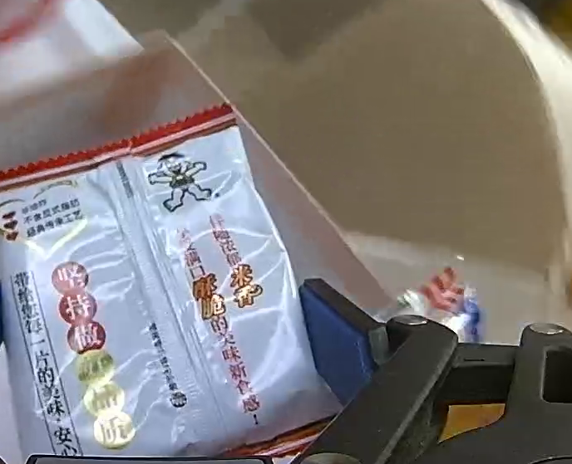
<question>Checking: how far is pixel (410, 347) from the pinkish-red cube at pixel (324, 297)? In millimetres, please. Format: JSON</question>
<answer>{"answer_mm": null}</answer>
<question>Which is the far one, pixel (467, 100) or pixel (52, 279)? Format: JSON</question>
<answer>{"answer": "pixel (467, 100)"}</answer>
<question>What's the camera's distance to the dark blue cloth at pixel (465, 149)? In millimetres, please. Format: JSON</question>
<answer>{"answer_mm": null}</answer>
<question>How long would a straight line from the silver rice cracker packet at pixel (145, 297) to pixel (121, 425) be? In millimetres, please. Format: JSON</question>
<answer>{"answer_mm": 29}</answer>
